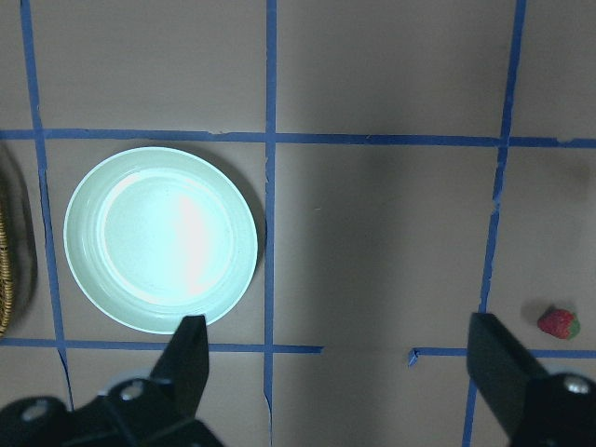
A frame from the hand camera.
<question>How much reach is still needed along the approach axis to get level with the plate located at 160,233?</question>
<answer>0.299 m forward.</answer>
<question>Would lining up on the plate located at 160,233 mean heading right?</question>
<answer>no</answer>
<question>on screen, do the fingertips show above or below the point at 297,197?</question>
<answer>Below.</answer>
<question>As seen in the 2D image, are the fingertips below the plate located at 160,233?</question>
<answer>Yes.</answer>
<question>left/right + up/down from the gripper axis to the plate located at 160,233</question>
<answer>0.173 m left; 0.036 m down.</answer>
